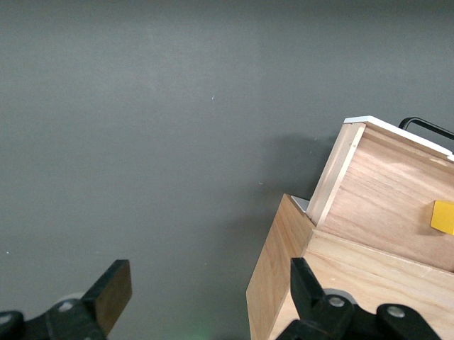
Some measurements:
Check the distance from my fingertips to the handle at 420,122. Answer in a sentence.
The gap between the jaw tips and the handle at 420,122 is about 17.0in.
